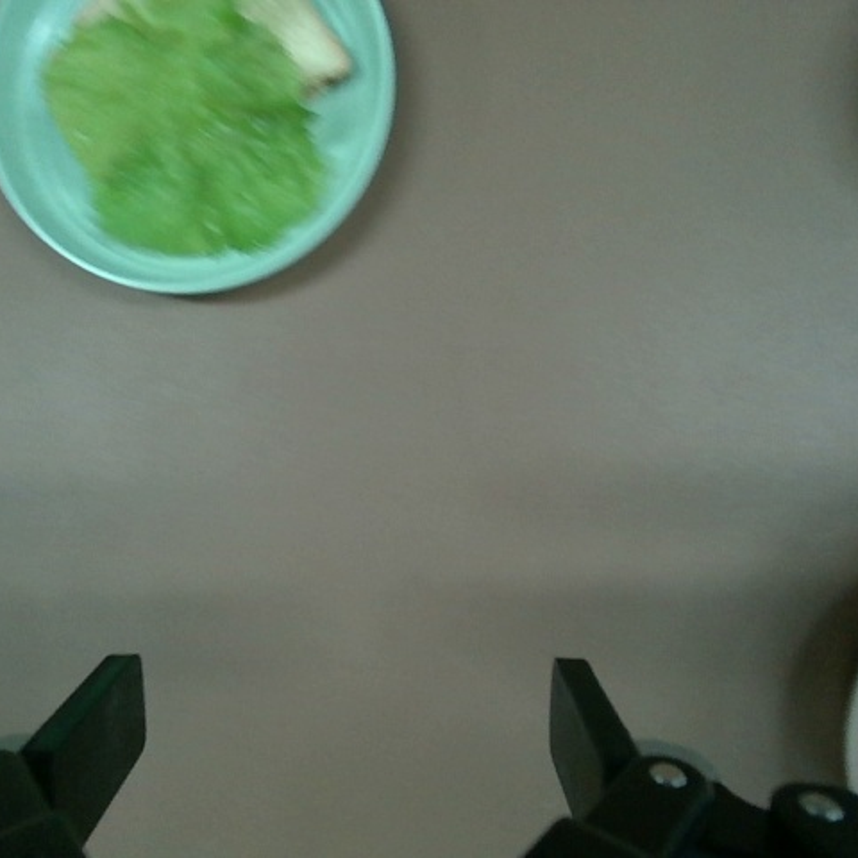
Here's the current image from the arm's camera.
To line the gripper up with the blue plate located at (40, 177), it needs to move 16 centimeters left.
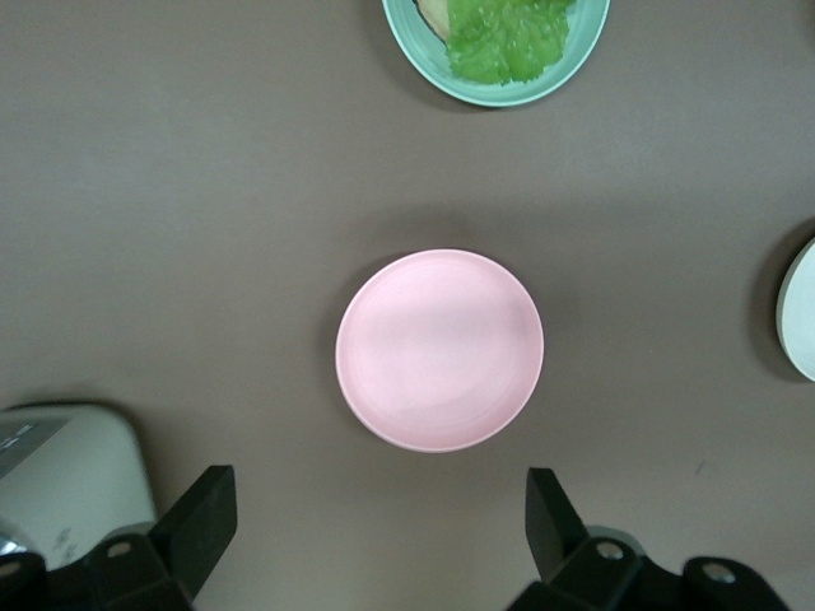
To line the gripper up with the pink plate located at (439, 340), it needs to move 4 centimeters right.
